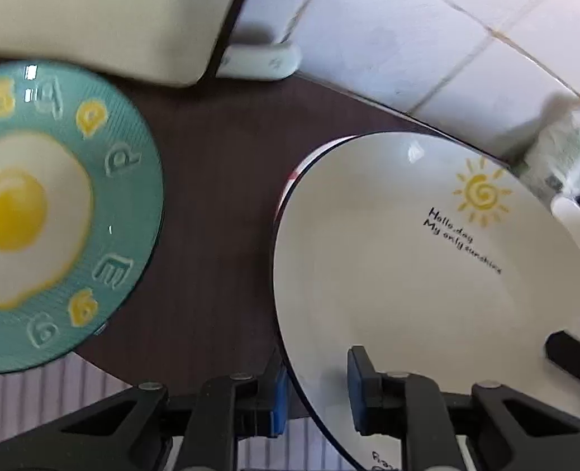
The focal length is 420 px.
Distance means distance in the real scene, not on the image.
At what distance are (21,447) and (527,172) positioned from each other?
48.2cm

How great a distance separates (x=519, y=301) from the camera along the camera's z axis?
193mm

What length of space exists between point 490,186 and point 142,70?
24.3cm

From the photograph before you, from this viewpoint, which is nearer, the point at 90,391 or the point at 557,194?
the point at 90,391

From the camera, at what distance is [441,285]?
0.19 m

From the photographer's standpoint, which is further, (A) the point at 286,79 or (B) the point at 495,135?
(B) the point at 495,135

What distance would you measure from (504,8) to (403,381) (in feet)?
1.05

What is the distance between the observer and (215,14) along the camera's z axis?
241 mm

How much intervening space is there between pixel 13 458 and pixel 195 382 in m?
0.17

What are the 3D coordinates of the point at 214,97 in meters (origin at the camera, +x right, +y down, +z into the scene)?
(-0.057, -0.104, 0.300)

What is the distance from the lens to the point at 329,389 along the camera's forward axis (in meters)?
0.14

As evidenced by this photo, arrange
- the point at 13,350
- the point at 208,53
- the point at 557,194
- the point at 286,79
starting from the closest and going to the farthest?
the point at 13,350
the point at 208,53
the point at 286,79
the point at 557,194

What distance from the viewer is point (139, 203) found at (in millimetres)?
225

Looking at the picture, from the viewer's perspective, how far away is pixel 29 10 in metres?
0.22

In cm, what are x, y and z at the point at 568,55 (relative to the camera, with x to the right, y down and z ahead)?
(25.2, -17.3, 29.8)

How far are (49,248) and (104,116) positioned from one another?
0.09 metres

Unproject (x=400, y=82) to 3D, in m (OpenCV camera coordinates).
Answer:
(0.102, -0.145, 0.366)

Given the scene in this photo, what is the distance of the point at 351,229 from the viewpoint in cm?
18.3

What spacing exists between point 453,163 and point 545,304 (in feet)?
0.30

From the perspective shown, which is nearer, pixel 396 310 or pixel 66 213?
pixel 396 310

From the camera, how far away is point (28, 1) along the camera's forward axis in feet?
0.69

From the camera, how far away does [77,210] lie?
0.735 feet

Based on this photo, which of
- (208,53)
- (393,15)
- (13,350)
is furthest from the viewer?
(393,15)
